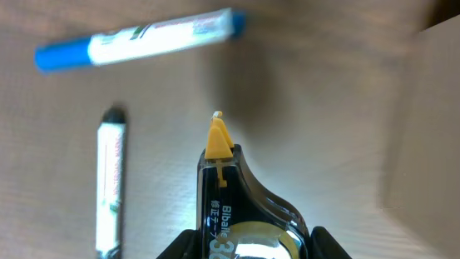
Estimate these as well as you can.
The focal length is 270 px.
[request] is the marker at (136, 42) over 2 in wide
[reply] No
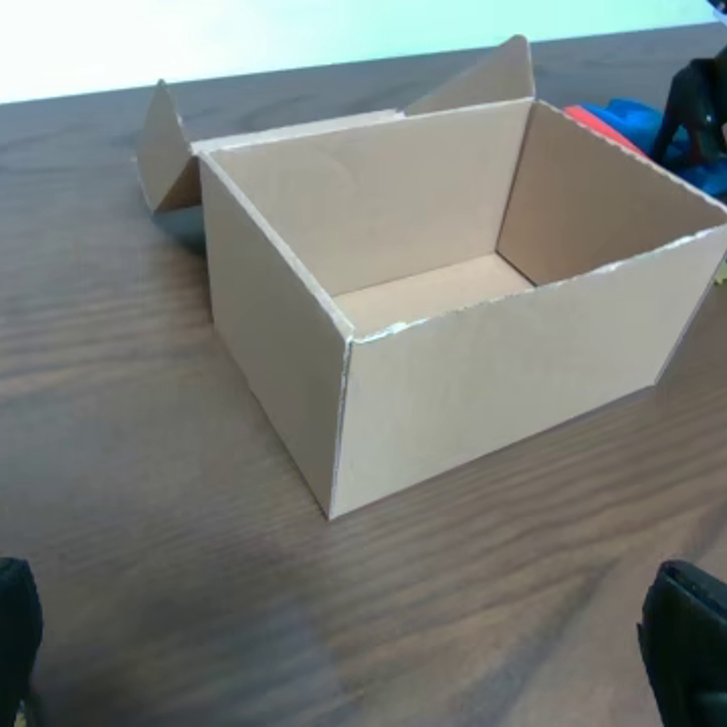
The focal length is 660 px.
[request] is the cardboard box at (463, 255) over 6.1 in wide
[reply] Yes
